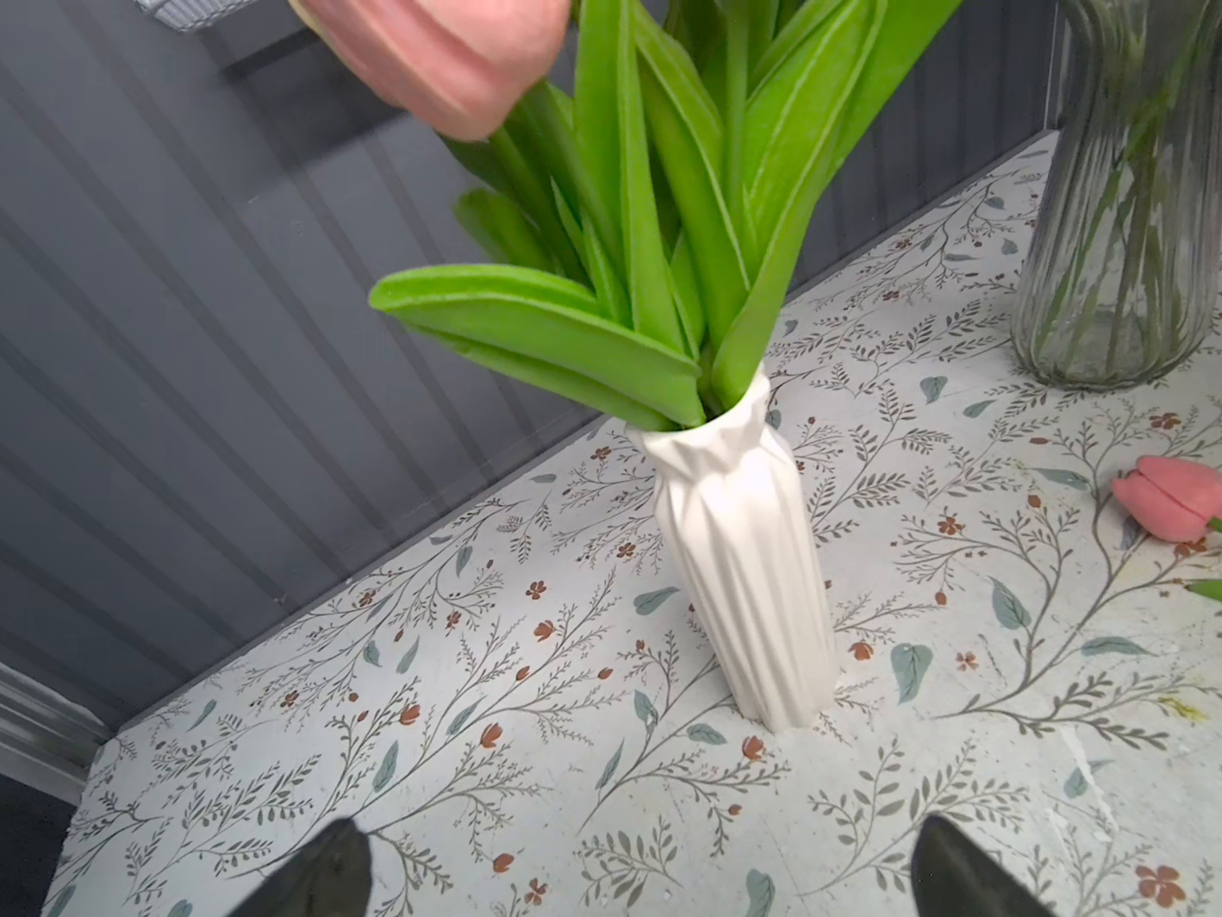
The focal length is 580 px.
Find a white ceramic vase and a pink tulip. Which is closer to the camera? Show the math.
White ceramic vase: pixel (729, 501), depth ~ 20.6 cm
Pink tulip: pixel (1177, 493), depth ~ 27.7 cm
Compare the depths: 20.6 < 27.7
Closer: white ceramic vase
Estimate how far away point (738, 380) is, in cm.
18.6
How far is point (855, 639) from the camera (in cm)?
31.9
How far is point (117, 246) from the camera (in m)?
0.392
